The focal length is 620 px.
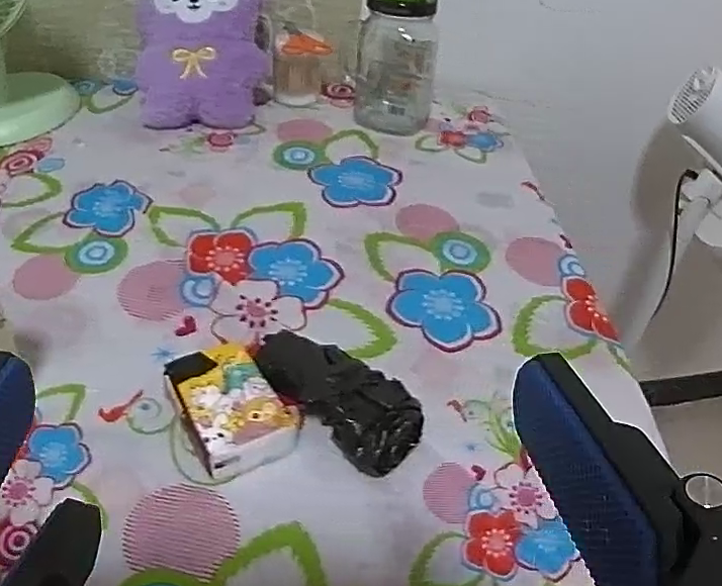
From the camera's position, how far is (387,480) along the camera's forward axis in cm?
32.8

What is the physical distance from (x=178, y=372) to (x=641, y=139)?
2.502 ft

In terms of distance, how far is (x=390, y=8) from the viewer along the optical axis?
1.820 feet

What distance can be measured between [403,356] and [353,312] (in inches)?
1.98

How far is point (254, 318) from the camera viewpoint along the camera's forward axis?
412 mm

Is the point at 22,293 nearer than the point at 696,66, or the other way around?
the point at 22,293

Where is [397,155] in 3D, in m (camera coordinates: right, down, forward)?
(0.037, -0.134, 0.601)

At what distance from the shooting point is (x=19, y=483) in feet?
0.955

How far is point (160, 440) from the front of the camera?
0.330 m

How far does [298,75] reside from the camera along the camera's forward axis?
64.5 centimetres

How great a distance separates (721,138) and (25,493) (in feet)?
2.516

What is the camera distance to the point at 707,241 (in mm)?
730

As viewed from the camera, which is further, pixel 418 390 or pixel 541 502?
pixel 418 390

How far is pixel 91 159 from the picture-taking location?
55.0 centimetres

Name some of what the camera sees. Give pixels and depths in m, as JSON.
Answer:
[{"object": "colourful cartoon pack", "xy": [238, 411], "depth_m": 0.324}]

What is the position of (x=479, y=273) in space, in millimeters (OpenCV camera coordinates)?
(90, -13, 468)

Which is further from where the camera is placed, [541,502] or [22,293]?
[22,293]

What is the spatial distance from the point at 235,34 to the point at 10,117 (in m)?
0.259
